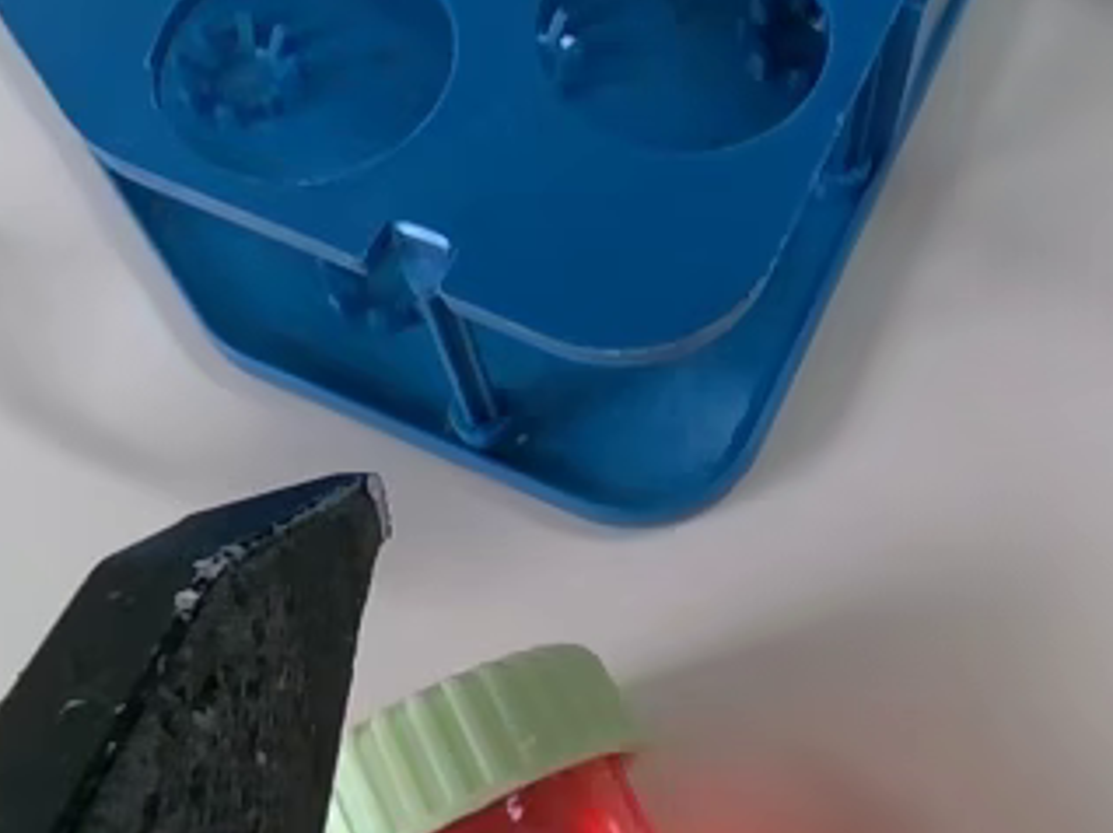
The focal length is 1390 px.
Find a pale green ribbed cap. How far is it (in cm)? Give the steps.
Position in the image: (526, 715)
Endpoints: (417, 693), (474, 809)
Size in the image = sqrt((474 - 417)^2 + (809 - 693)^2) = 129 px
True size: about 1.3 cm
Distance = focal length * true size / size in the image = 1390 * 1.3 / 129 = 14.0 cm
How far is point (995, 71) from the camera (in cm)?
19.5
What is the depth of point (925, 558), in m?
0.167
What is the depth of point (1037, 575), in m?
0.166
